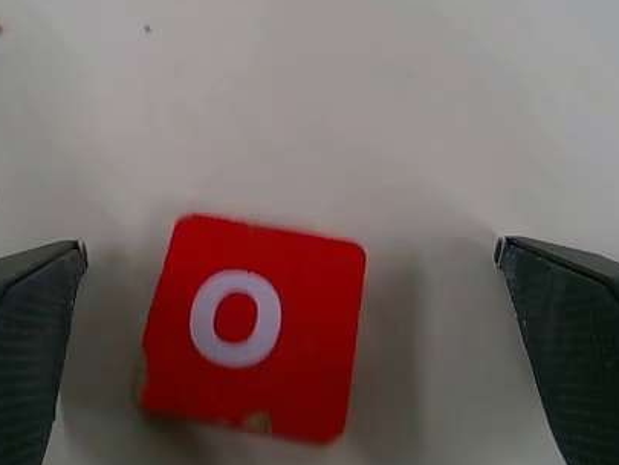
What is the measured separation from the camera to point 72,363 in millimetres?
97

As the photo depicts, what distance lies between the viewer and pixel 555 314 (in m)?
0.088

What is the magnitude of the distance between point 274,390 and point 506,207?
56mm

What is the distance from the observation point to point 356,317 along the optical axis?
96mm

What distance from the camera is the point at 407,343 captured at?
104 mm

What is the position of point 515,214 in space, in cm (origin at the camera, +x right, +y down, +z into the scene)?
(3.8, -0.3, 11.4)

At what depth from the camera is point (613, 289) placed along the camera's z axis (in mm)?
74

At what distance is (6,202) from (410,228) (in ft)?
0.242

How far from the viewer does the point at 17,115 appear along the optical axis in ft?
0.366

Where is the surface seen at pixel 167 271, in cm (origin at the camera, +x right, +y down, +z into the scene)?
(-2.3, 0.6, 9.5)

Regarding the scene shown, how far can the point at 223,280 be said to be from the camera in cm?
9.5

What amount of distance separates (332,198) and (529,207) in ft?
0.120

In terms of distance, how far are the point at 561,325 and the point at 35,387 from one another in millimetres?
71

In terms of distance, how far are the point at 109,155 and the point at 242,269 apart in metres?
0.037

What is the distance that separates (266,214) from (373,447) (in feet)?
0.141

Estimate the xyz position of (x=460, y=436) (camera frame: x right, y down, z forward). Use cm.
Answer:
(2.4, 3.3, 9.9)

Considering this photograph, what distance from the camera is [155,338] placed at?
9.2cm

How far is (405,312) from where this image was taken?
0.348ft
